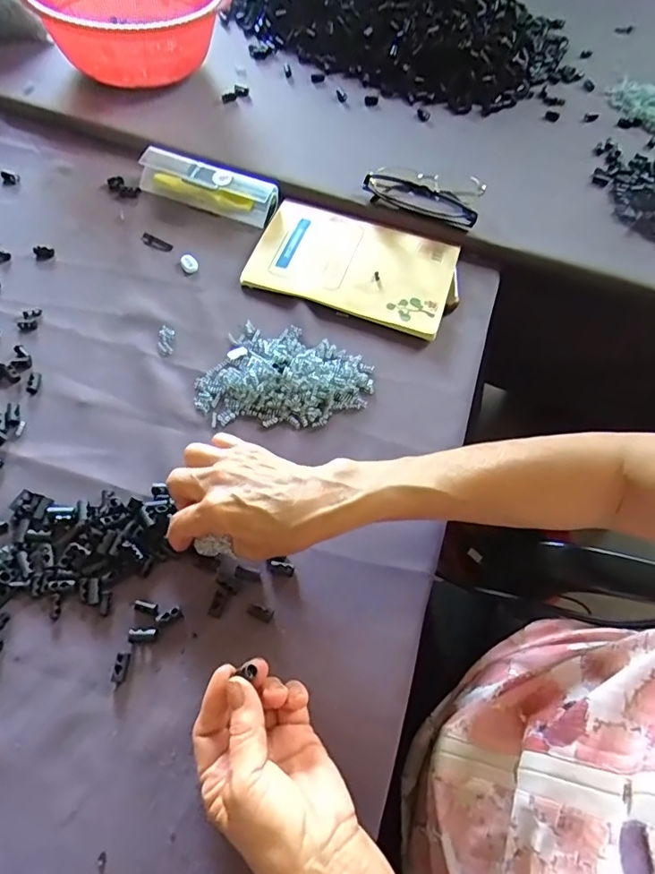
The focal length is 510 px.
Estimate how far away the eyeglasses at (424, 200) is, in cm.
57.6
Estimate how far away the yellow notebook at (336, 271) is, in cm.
53.4
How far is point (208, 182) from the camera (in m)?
0.548
